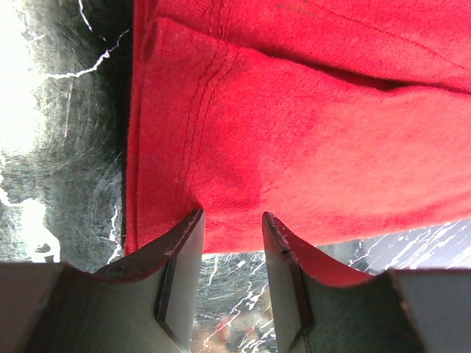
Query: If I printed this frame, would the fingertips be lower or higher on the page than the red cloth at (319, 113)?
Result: lower
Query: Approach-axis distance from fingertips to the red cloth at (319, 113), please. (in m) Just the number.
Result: 0.025
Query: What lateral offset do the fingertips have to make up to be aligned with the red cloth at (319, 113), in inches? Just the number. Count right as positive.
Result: 1.6
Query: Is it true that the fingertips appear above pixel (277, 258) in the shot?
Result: yes
